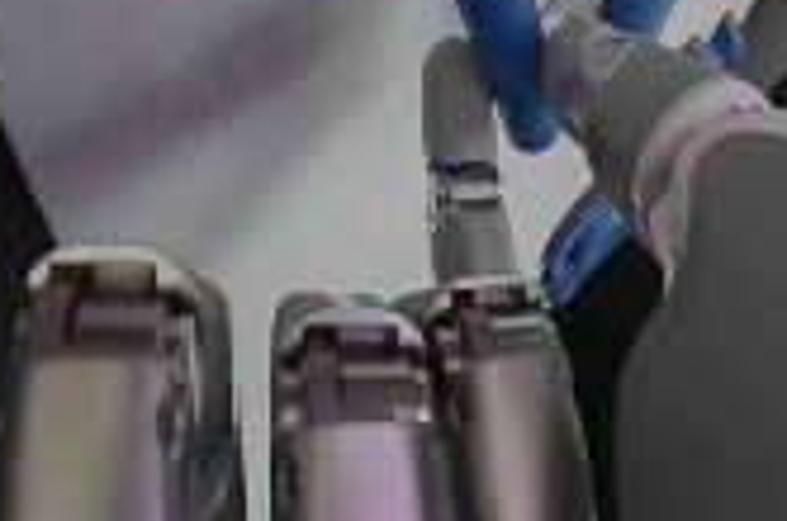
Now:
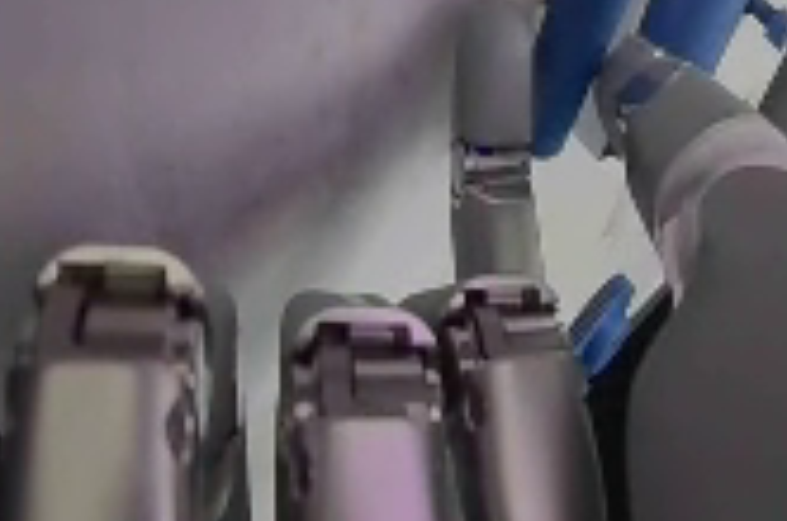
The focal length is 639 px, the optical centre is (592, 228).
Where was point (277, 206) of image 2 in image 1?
[308, 59]
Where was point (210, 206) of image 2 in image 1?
[254, 52]
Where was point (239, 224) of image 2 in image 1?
[275, 73]
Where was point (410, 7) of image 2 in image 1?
out of view
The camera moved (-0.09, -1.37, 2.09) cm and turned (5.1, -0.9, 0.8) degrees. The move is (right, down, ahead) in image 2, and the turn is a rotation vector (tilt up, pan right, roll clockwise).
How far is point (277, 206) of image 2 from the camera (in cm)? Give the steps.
Match in image 1: (308, 59)
Lens distortion: too large to triangulate
Depth ~ 11.2 cm
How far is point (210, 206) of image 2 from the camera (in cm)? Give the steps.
Match in image 1: (254, 52)
Lens distortion: too large to triangulate
Depth ~ 9.8 cm
